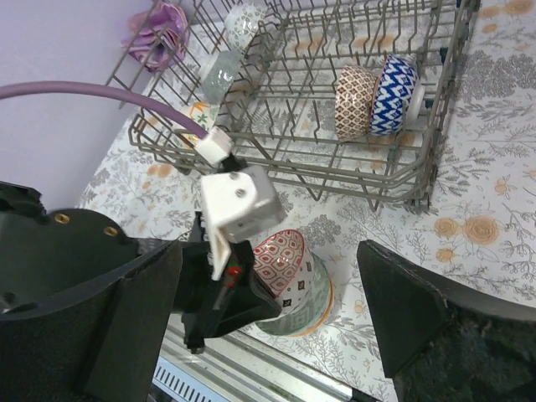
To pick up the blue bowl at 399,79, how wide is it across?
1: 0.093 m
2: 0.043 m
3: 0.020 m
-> 2
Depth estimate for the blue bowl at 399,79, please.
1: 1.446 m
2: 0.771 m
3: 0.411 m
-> 3
